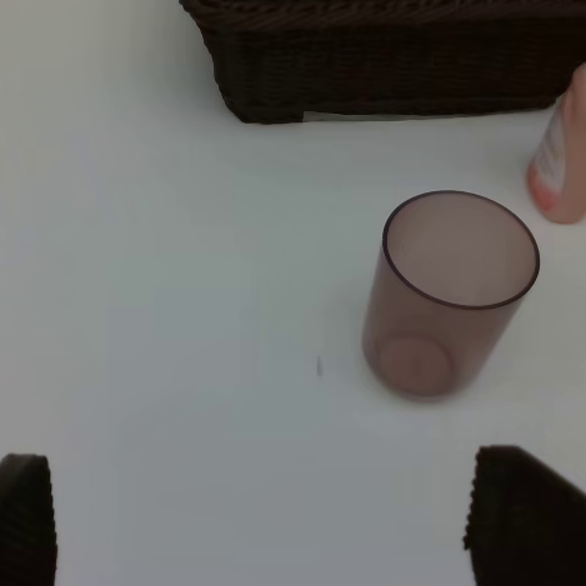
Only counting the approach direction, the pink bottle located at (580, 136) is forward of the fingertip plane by 32.7 centimeters.
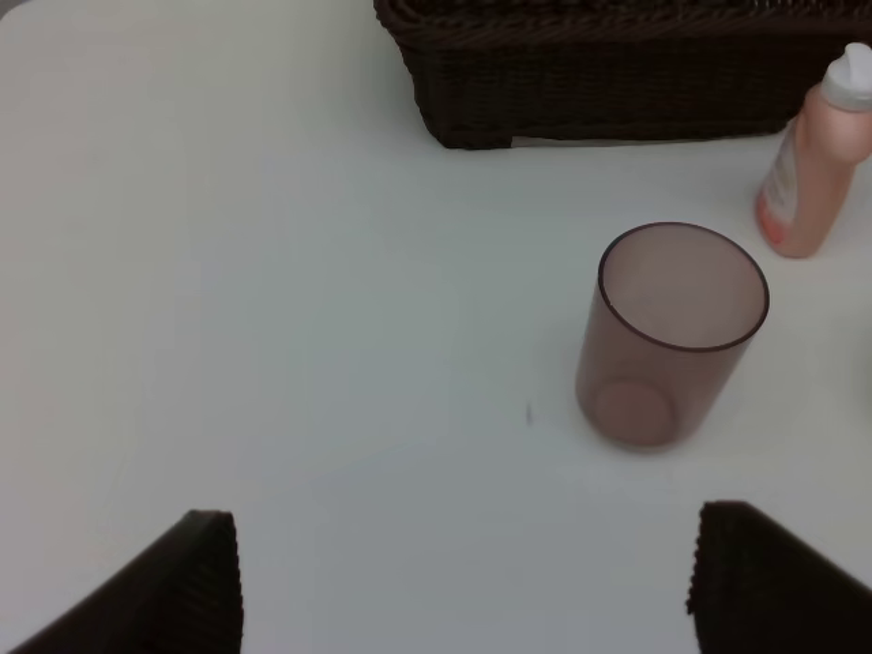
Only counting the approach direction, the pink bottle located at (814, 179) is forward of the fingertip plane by 32.8 centimeters.
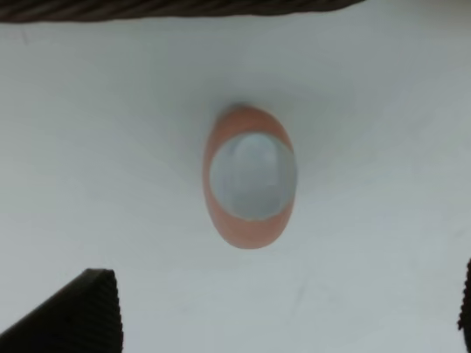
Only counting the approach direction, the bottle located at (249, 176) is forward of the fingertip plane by 4.5 centimeters.
